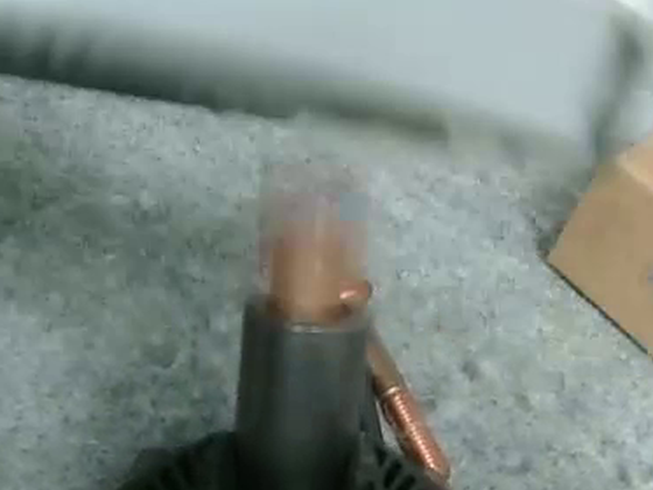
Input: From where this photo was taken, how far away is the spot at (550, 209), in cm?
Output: roughly 32.0 cm
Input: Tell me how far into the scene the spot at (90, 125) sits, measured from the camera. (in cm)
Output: roughly 30.3 cm
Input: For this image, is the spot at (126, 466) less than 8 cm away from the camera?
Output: no
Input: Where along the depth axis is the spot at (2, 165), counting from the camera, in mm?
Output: roughly 278 mm
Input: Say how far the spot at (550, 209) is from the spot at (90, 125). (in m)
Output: roughly 0.183 m
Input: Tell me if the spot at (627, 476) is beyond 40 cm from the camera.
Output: no
